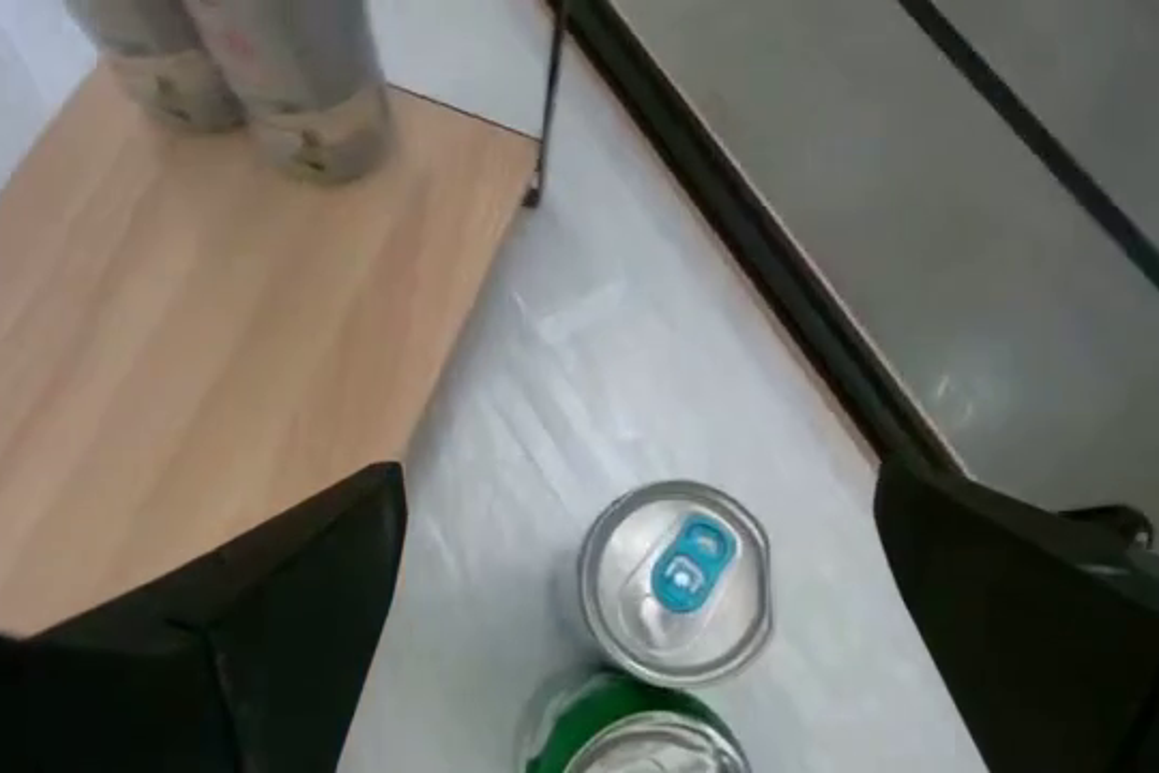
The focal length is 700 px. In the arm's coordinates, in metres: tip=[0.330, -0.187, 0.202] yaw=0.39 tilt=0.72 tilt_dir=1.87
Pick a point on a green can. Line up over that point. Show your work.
Green can: pixel (685, 739)
Where the gripper would land: (588, 565)
Offset right in the image ~ 0.025 m
Offset up in the image ~ -0.042 m
Image right, in the arm's axes = (cos(yaw), sin(yaw)) = (cos(0.39), sin(0.39)) = (0.925, 0.380)
Image up, in the arm's axes = (-sin(yaw), cos(yaw)) = (-0.380, 0.925)
Move = offset right * image right + offset up * image up = 0.025 * (0.925, 0.380) + (-0.042) * (-0.380, 0.925) = (0.039, -0.029) m
Goal = tip + move = (0.330, -0.187) + (0.039, -0.029) = (0.369, -0.216) m
Distance to move = sqrt(0.039**2 + (-0.029)**2) = 0.049 m
Lined up before the move (within 0.02 m)? 0.049 >= 0.02, so no
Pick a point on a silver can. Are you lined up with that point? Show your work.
Silver can: pixel (675, 587)
Where the gripper would land: (588, 565)
Offset right in the image ~ 0.021 m
Offset up in the image ~ -0.006 m
Image right, in the arm's axes = (cos(yaw), sin(yaw)) = (cos(0.39), sin(0.39)) = (0.925, 0.380)
Image up, in the arm's axes = (-sin(yaw), cos(yaw)) = (-0.380, 0.925)
Move = offset right * image right + offset up * image up = 0.021 * (0.925, 0.380) + (-0.006) * (-0.380, 0.925) = (0.022, 0.002) m
Goal = tip + move = (0.330, -0.187) + (0.022, 0.002) = (0.352, -0.185) m
Distance to move = sqrt(0.022**2 + 0.002**2) = 0.022 m
Lined up (within 0.02 m)? 0.022 >= 0.02, so no
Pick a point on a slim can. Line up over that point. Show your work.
Slim can: pixel (292, 50)
Where the gripper would land: (588, 565)
Offset right in the image ~ -0.095 m
Offset up in the image ~ 0.157 m
Image right, in the arm's axes = (cos(yaw), sin(yaw)) = (cos(0.39), sin(0.39)) = (0.925, 0.380)
Image up, in the arm's axes = (-sin(yaw), cos(yaw)) = (-0.380, 0.925)
Move = offset right * image right + offset up * image up = -0.095 * (0.925, 0.380) + 0.157 * (-0.380, 0.925) = (-0.148, 0.109) m
Goal = tip + move = (0.330, -0.187) + (-0.148, 0.109) = (0.182, -0.078) m
Distance to move = sqrt((-0.148)**2 + 0.109**2) = 0.184 m
Lined up before the move (within 0.02 m)? 0.184 >= 0.02, so no
